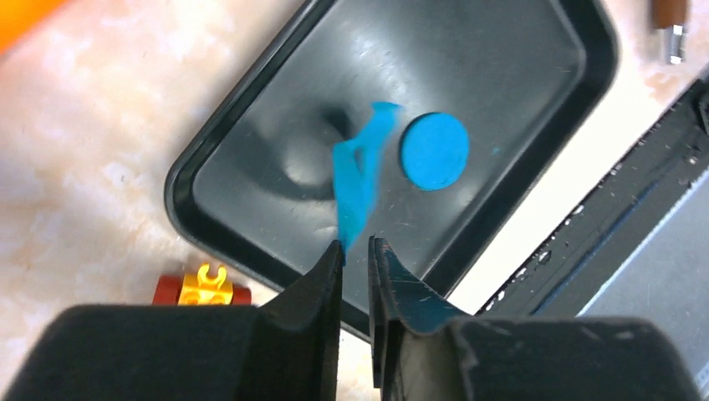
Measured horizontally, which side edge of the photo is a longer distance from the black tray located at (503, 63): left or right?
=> left
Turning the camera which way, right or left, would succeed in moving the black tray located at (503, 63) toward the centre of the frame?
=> right
